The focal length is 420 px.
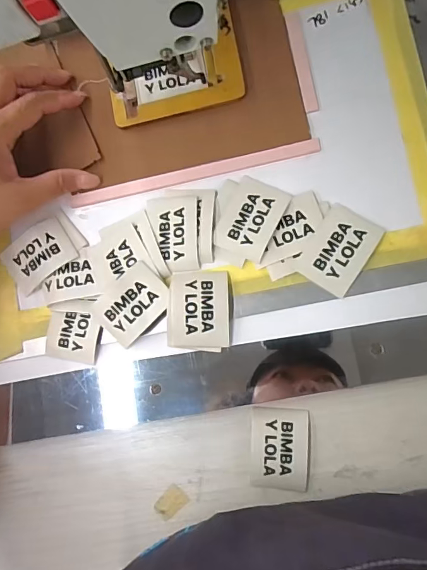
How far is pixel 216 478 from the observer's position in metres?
0.313

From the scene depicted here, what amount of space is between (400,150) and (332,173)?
0.050 meters

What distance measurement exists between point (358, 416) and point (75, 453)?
0.719 feet

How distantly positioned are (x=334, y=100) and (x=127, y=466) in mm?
320

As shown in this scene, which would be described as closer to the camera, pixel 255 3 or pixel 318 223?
pixel 318 223

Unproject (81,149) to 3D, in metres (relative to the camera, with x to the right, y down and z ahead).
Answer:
(-0.106, -0.109, 0.334)

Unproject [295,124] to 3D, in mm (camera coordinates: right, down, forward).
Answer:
(62, -121, 315)

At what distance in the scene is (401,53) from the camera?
1.011 feet

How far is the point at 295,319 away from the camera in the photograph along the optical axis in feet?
1.029

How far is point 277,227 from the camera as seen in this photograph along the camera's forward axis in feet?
0.991

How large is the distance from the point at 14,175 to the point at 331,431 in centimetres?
29.8

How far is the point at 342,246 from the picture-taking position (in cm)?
29.3

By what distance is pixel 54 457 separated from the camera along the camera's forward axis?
1.090ft

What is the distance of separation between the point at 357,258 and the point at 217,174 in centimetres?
12.1

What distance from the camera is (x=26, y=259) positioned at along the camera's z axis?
0.325 m

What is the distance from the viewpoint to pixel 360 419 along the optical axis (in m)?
0.302

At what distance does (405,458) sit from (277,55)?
0.315 metres

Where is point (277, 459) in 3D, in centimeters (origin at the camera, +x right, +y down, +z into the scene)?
(4.6, 12.6, 30.0)

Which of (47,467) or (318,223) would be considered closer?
(318,223)

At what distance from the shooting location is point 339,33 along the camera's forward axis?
319mm
